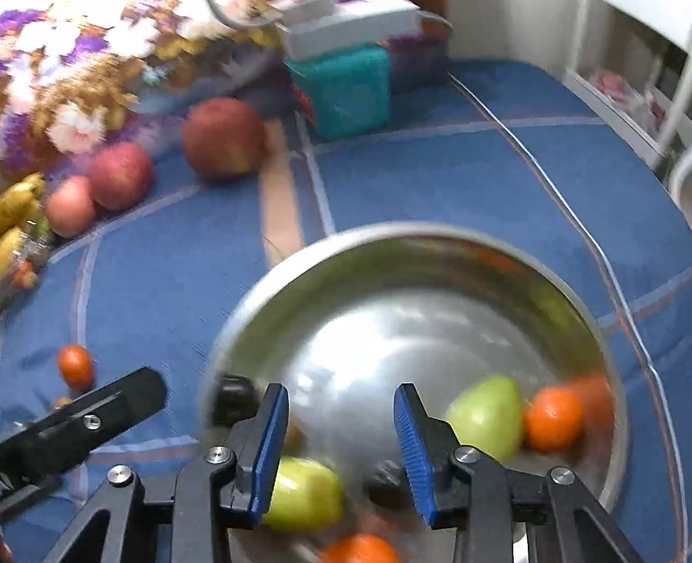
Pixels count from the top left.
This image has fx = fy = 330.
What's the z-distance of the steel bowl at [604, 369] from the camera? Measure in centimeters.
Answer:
~14.1 cm
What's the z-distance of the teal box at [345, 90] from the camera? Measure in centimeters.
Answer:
~25.1 cm
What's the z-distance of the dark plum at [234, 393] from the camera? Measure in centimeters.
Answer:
~16.3 cm
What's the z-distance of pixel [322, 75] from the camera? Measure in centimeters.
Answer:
~23.4 cm
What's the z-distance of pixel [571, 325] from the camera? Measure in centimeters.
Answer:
~16.2 cm
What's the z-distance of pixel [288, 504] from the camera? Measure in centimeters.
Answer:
~12.8 cm
